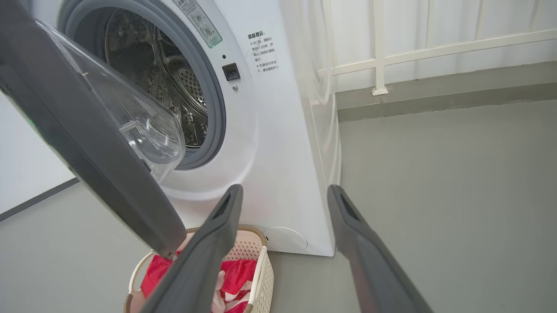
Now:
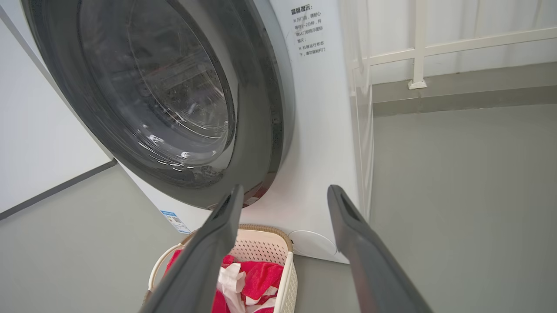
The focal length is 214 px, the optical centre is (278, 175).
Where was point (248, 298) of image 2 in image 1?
[227, 294]
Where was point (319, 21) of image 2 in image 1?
[271, 44]
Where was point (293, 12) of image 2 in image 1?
[250, 37]
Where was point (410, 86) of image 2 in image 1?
[373, 92]
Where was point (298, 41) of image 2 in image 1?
[256, 60]
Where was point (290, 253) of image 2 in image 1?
[264, 247]
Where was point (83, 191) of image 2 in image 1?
[55, 206]
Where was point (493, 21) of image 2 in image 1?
[443, 33]
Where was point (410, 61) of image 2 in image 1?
[373, 70]
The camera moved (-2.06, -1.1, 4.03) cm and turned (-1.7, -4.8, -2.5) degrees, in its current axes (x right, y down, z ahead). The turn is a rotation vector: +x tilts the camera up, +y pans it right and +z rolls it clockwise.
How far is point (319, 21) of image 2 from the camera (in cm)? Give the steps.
In image 1: (271, 44)
Lens distortion: small
Corrected for the turn = (271, 44) rotated by (1.7, 4.8, 2.5) degrees = (295, 35)
Disparity in x = 295 - 319 = -24 px
Pixels from centre = 295 - 278 = 17 px
Depth = (focal length * move right - pixels from centre * move ahead) / disparity = (214 * (-2.06) - 17 * 4.03) / (-24) = (-440.84 - 68.51) / (-24) = -509.35 / (-24) = 21.2 cm
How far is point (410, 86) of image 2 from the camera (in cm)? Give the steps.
In image 1: (373, 92)
Lens distortion: small
Corrected for the turn = (373, 92) rotated by (1.7, 4.8, 2.5) degrees = (401, 86)
Disparity in x = 401 - 410 = -9 px, too small to triangulate
Estimated depth ≈ 94.5 cm
